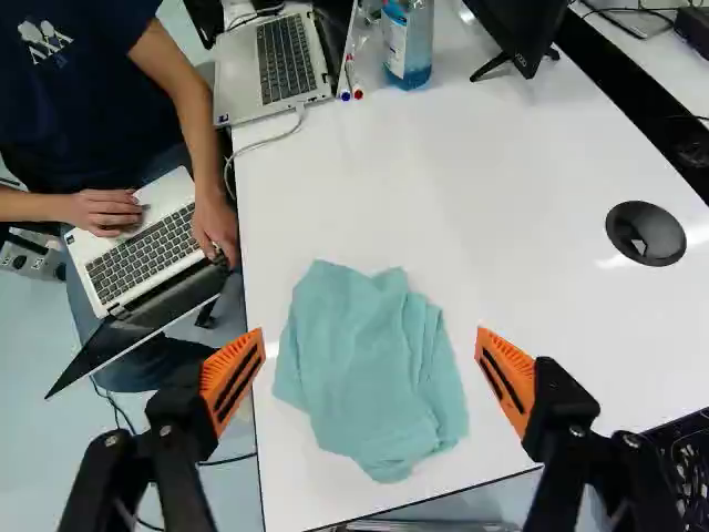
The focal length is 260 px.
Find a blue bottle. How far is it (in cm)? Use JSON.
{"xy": [407, 19], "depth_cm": 35.8}
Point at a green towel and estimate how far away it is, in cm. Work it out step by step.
Position in the image: (368, 365)
Opposite edges: (310, 419), (436, 307)
Apparent size = √((436 - 310)² + (419 - 307)²) = 169 px
Physical size ≈ 16.9 cm
Distance = focal length · physical size / apparent size = 260 · 16.9 / 169 = 26.0 cm
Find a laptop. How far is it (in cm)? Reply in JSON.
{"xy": [281, 61], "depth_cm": 50.9}
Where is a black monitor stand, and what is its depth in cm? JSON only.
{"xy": [503, 55], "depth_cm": 40.9}
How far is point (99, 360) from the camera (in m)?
0.400
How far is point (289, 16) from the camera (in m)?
0.570
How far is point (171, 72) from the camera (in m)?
0.513
